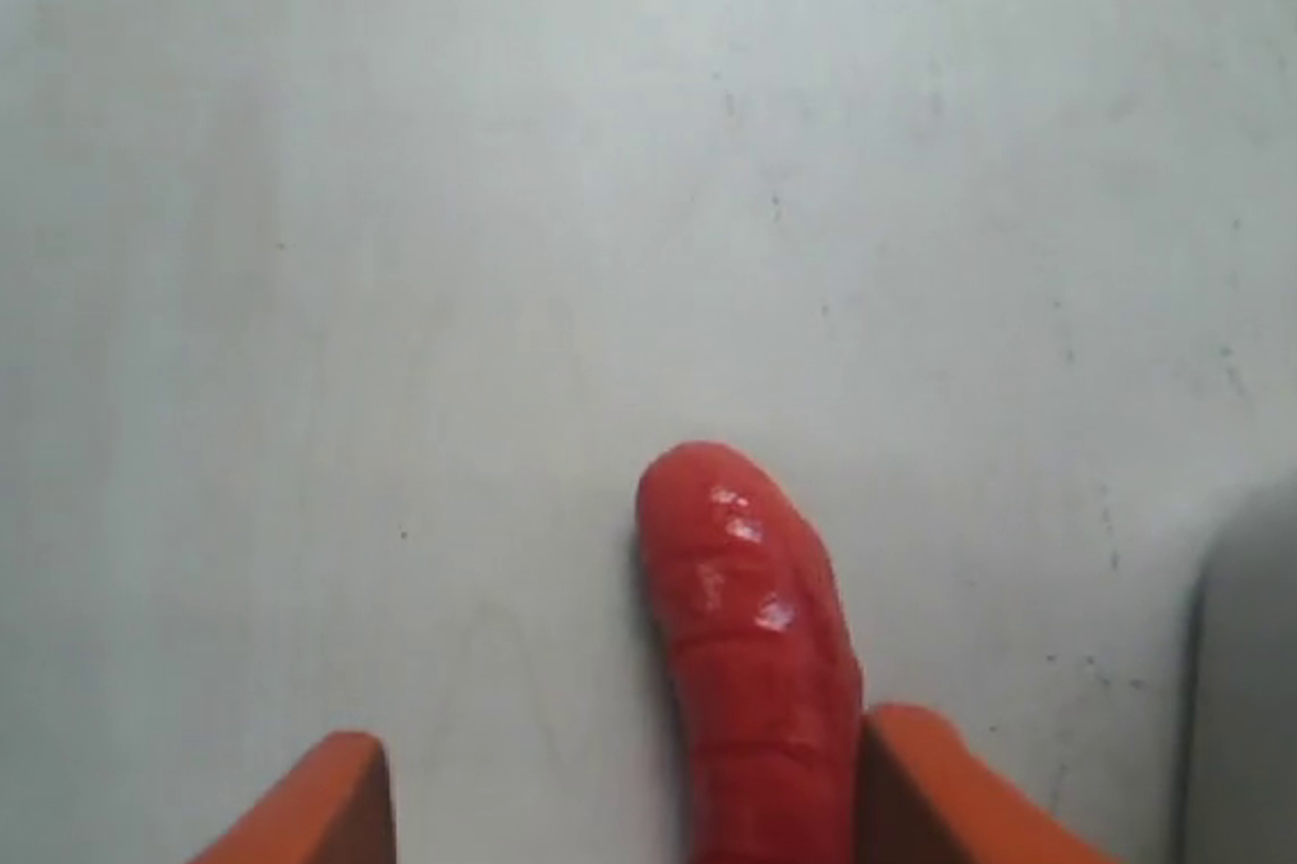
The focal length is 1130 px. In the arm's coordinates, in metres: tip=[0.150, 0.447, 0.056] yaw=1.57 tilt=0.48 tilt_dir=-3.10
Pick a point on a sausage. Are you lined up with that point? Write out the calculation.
Sausage: at (759, 757)
Where the gripper would land: (626, 753)
Offset right in the picture: about 0.019 m
Offset up in the picture: about 0.002 m
Picture right, in the arm's axes = (cos(yaw), sin(yaw)) = (cos(1.57), sin(1.57)) = (0.001, 1.000)
Picture up, in the arm's axes = (-sin(yaw), cos(yaw)) = (-1.000, 0.001)
Move = offset right * picture right + offset up * picture up = 0.019 * (0.001, 1.000) + 0.002 * (-1.000, 0.001) = (-0.002, 0.019) m
Goal = tip + move = (0.150, 0.447) + (-0.002, 0.019) = (0.148, 0.466) m
Length of the move = sqrt((-0.002)^2 + 0.019^2) = 0.019 m
Lined up (within 0.02 m)? 0.019 < 0.02, so yes
